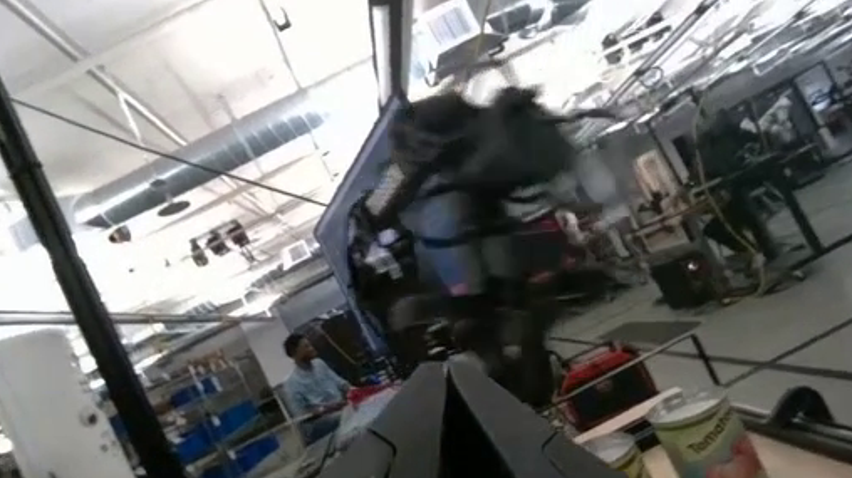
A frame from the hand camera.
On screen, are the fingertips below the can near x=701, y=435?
No.

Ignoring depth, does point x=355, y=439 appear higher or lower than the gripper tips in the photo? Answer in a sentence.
Point x=355, y=439 is lower in the photo.

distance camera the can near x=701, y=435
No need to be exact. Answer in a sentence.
The can near x=701, y=435 has a depth from the camera of 45 centimetres.

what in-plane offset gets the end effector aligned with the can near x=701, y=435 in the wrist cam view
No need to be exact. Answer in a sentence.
To aim the arm at the can near x=701, y=435, jog it 24 centimetres to the right and 21 centimetres down.

